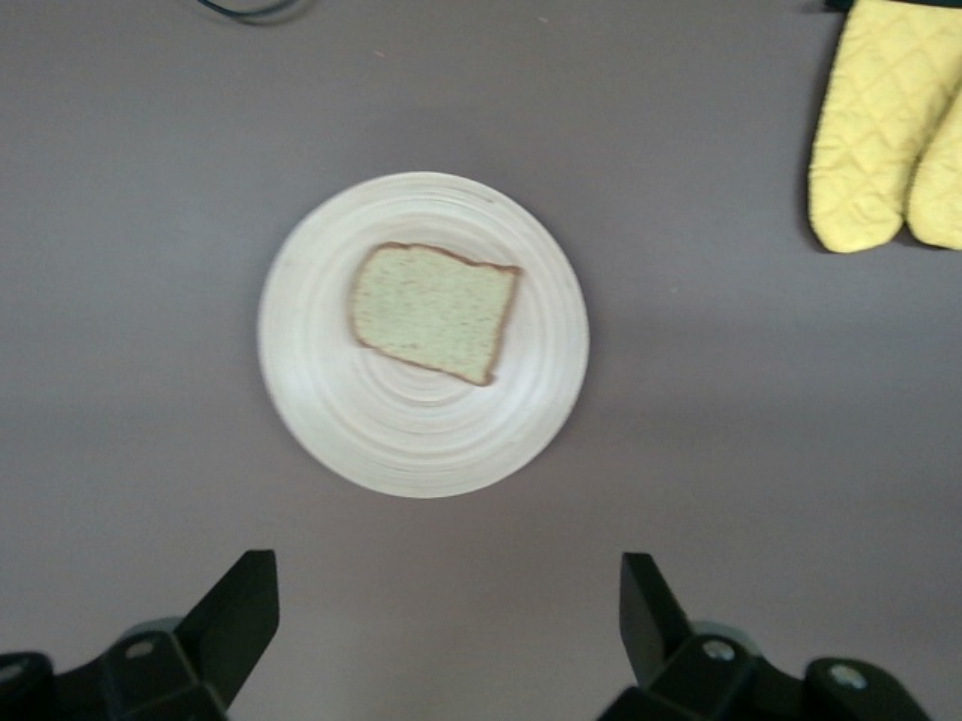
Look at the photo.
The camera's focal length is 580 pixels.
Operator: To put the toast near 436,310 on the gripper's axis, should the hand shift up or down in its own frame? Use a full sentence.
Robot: To aim directly at the toast near 436,310, the end effector must shift, in its own frame, up.
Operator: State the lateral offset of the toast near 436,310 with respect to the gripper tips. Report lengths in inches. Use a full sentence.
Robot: Taken left-right from the claw, the toast near 436,310 is located 1.4 in to the left.
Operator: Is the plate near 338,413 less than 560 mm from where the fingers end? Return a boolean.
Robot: true
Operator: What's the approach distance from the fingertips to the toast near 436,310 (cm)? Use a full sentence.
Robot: The along-axis distance from the fingertips to the toast near 436,310 works out to 38.2 cm.
